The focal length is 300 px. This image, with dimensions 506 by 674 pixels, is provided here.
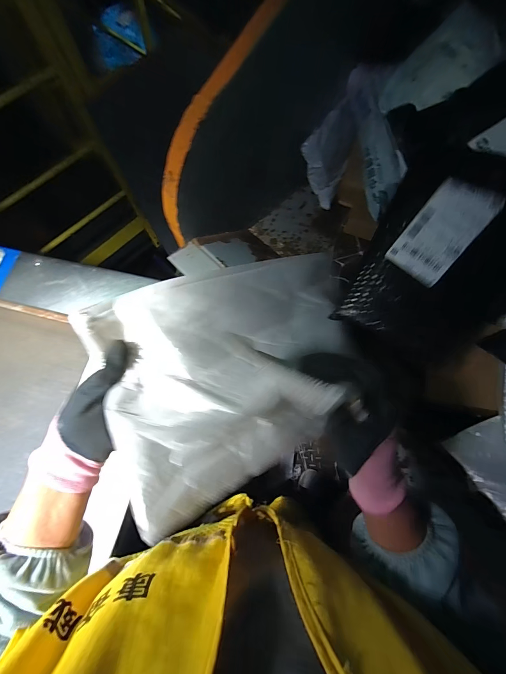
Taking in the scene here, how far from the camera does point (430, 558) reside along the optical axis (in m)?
0.268

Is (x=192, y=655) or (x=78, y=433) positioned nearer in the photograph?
(x=192, y=655)

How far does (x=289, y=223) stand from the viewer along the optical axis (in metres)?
0.765

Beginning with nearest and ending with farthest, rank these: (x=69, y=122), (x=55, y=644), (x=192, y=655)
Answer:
(x=192, y=655), (x=55, y=644), (x=69, y=122)

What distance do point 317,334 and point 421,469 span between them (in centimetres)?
27.9

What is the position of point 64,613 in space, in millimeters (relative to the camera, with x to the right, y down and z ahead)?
(-137, 202, 219)

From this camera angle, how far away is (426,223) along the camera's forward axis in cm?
40.0

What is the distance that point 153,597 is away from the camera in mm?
216

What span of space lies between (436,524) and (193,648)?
0.240 m

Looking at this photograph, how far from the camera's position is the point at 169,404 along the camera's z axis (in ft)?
0.985

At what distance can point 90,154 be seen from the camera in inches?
47.67

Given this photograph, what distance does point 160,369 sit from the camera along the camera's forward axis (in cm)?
31.4

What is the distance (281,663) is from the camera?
0.184m

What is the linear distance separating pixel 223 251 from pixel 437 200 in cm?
38.8

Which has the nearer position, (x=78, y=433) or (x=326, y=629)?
(x=326, y=629)

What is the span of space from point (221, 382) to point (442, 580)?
260 mm

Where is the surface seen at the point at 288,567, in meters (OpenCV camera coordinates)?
(0.028, 0.184, 0.240)

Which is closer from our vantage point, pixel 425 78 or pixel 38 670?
pixel 38 670

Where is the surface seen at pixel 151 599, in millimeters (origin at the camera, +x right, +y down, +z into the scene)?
(-72, 187, 214)

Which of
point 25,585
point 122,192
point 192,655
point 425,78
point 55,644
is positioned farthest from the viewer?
point 122,192

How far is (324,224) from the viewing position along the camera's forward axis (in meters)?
0.758

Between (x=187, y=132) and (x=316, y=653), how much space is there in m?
0.604

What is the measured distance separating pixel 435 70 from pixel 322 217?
0.325 metres
